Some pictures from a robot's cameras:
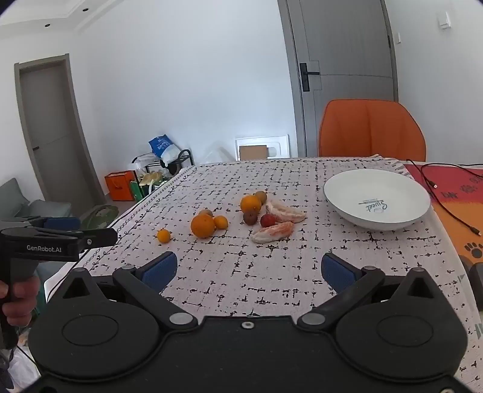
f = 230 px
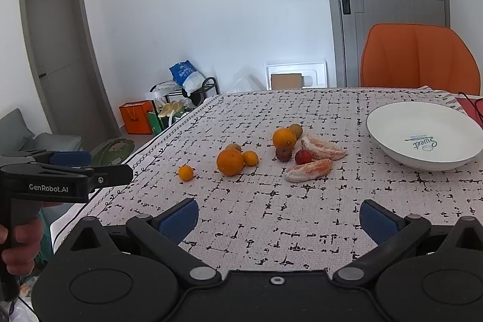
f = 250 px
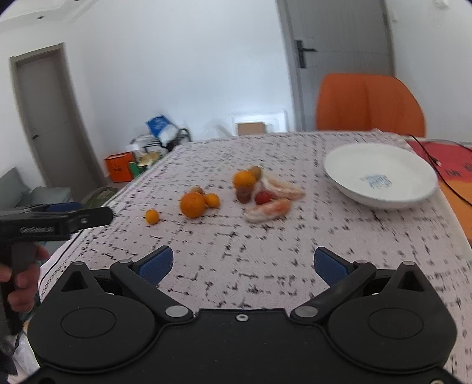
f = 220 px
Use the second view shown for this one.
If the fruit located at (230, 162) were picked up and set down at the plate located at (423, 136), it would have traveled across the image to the right.
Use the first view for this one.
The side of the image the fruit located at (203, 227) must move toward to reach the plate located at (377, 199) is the right.
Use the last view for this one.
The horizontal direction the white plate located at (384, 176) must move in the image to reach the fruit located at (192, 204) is left.
